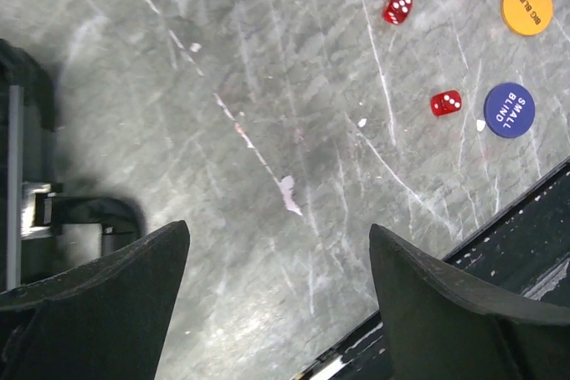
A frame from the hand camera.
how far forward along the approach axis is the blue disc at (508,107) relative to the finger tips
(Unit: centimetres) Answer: ~17.1cm
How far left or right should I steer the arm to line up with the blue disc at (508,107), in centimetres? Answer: 19.1cm right
